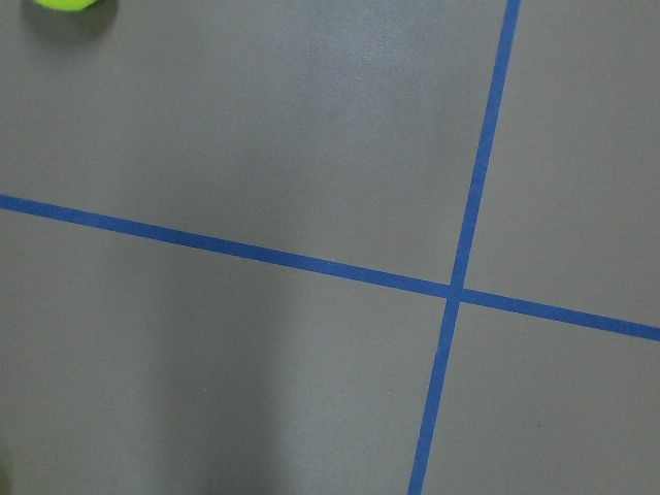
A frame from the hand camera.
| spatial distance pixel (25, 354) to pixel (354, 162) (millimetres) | 277 |
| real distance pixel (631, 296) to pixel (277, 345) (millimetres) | 270 |
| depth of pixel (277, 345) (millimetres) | 351 |
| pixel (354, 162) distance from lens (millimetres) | 354 |
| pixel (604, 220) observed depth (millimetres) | 360 |
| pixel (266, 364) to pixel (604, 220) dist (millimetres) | 277 |
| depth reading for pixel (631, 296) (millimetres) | 361 |
